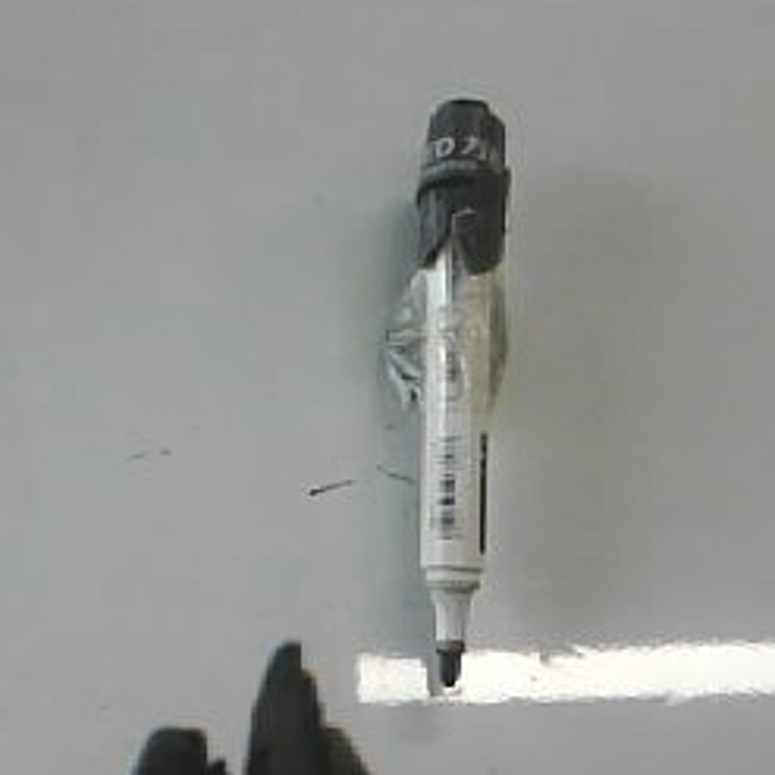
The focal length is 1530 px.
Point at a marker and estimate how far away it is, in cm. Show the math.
Pixel: (462, 177)
Edge pixels: (451, 685), (464, 102)
Apparent span = sqrt((464 - 451)^2 + (685 - 102)^2) = 583 px
Actual span: about 13.7 cm
Distance = focal length * actual span / apparent span = 1530 * 13.7 / 583 = 36.0 cm
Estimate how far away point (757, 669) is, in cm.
36.8
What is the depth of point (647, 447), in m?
0.38
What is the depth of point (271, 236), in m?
0.39
